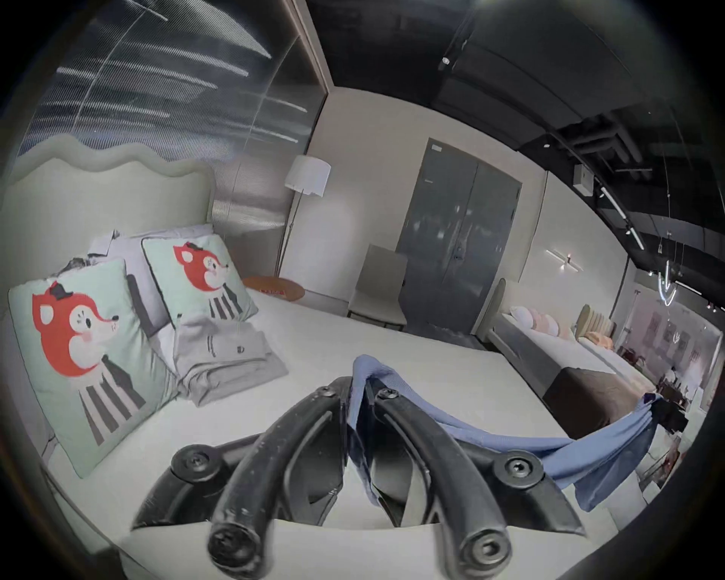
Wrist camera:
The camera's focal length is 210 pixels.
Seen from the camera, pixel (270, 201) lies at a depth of 183 cm.
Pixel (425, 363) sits 88 cm from the camera.
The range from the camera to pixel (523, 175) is 214 cm.
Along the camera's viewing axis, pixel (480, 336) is 271 cm out.
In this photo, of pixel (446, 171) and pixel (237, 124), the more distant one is pixel (446, 171).
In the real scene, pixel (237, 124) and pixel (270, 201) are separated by 92 cm, point to point.
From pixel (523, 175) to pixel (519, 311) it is 189 cm.
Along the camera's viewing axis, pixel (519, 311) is 226 cm out.
